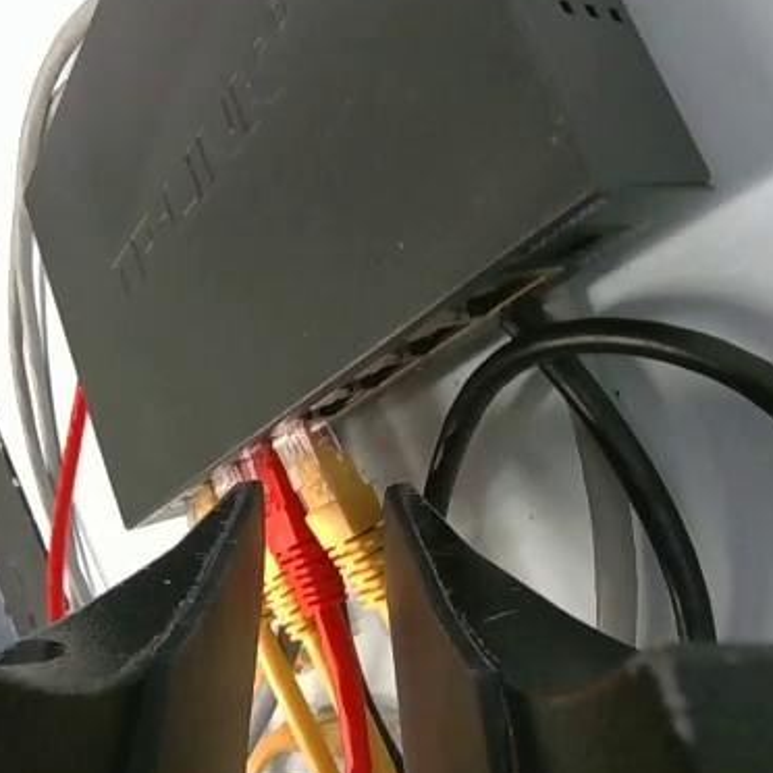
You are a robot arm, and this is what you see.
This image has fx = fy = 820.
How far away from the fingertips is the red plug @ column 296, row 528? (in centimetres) 1.0
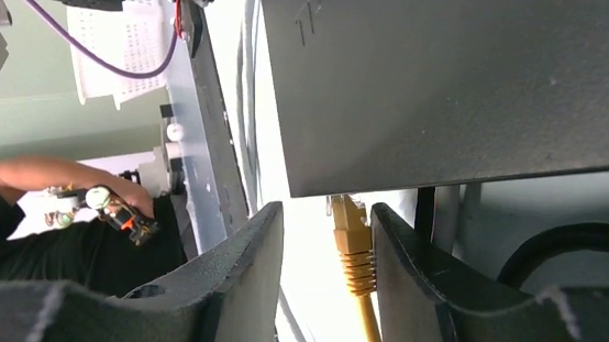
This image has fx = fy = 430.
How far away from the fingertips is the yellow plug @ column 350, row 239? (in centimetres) 1.6
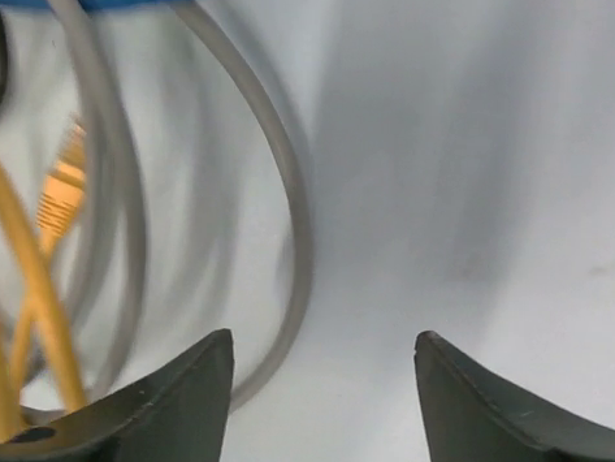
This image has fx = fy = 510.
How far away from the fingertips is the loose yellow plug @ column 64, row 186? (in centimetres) 11.3
